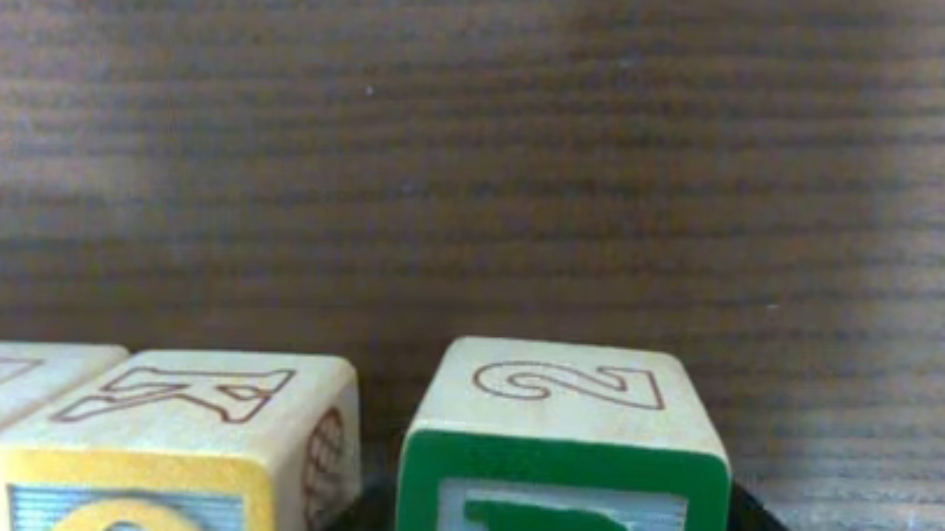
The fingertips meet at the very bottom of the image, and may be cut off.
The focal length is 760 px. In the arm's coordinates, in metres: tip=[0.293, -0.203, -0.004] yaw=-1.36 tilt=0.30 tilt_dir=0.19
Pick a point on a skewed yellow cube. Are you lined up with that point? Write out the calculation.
Skewed yellow cube: at (150, 492)
Spot straight below the gripper: (537, 527)
Error right in the picture ≈ -0.036 m
Error up in the picture ≈ 0.015 m
Picture right, in the arm's axes = (cos(yaw), sin(yaw)) = (cos(-1.36), sin(-1.36)) = (0.209, -0.978)
Picture up, in the arm's axes = (-sin(yaw), cos(yaw)) = (0.978, 0.209)
Move = error right · picture right + error up · picture up = -0.036 · (0.209, -0.978) + 0.015 · (0.978, 0.209) = (0.007, 0.038) m
New position = tip + move = (0.293, -0.203) + (0.007, 0.038) = (0.300, -0.165) m
Distance to move = √(0.007² + 0.038²) = 0.039 m
Lined up (within 0.02 m)? 0.039 ≥ 0.02, so no
